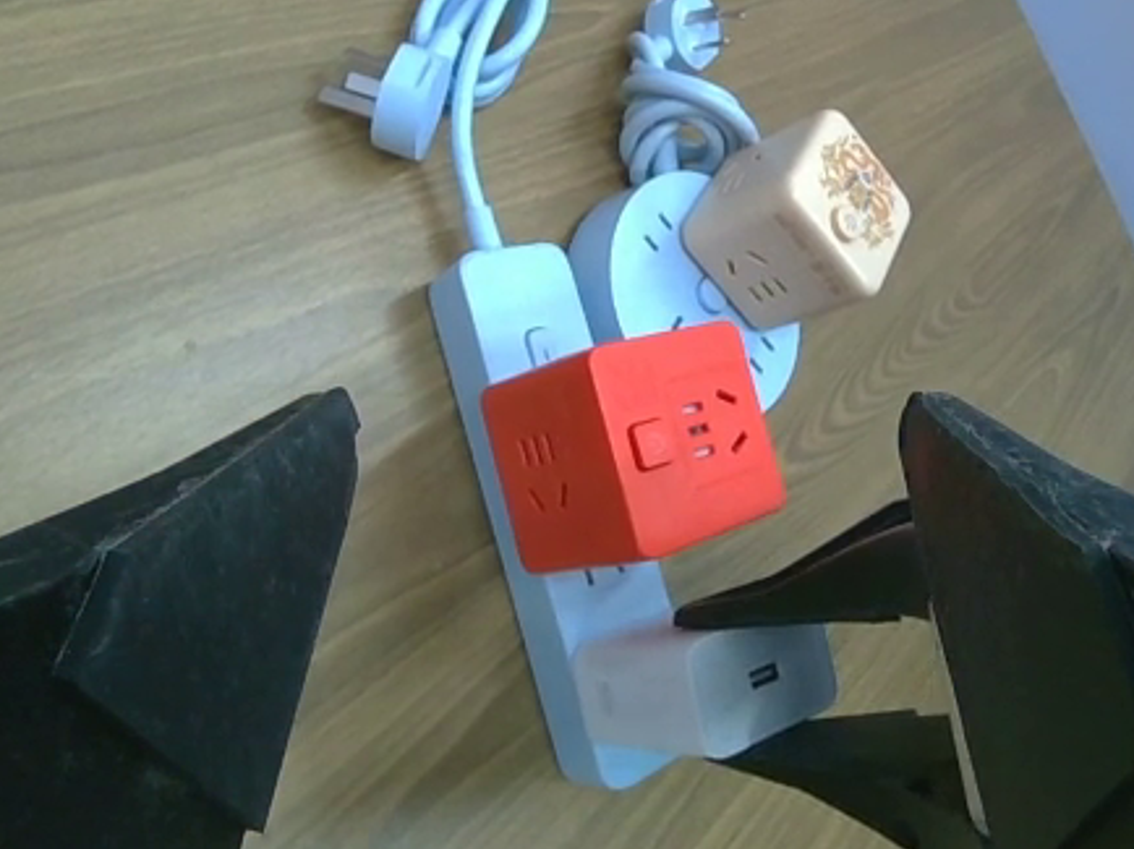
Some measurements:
A scanner reads this picture one horizontal line at a time, beginning with the top line. Which of the beige cube adapter or the red cube socket does it reach first?
Answer: the beige cube adapter
If this image were a map with north pointing up, which of the red cube socket or the beige cube adapter would lie further north?
Answer: the beige cube adapter
Is the beige cube adapter lost if only the left half of the frame is kept?
Answer: yes
